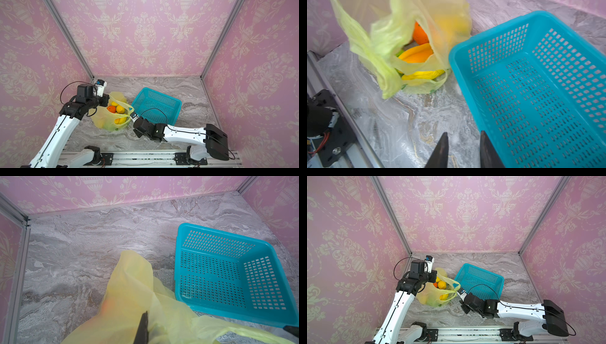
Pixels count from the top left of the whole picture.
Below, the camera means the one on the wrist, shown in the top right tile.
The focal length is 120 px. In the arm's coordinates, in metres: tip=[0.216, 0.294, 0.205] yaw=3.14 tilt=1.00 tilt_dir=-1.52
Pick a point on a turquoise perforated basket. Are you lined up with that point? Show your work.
Turquoise perforated basket: pixel (494, 49)
Going straight down, the gripper lands at: (469, 141)
Offset right in the picture ≈ 0.071 m
Offset up in the picture ≈ 0.188 m
Picture right, in the arm's axes = (cos(yaw), sin(yaw)) = (cos(3.14), sin(3.14)) = (-1.000, 0.002)
Picture up, in the arm's axes = (-sin(yaw), cos(yaw)) = (-0.002, -1.000)
Move = offset right × picture right + offset up × picture up = 0.071 × (-1.000, 0.002) + 0.188 × (-0.002, -1.000) = (-0.071, -0.188) m
Goal = tip + move = (0.216, 0.294) + (-0.071, -0.188) = (0.145, 0.106) m
Length of the move = √((-0.071)² + (-0.188)²) = 0.201 m
Lined up (within 0.02 m)? 0.201 ≥ 0.02, so no
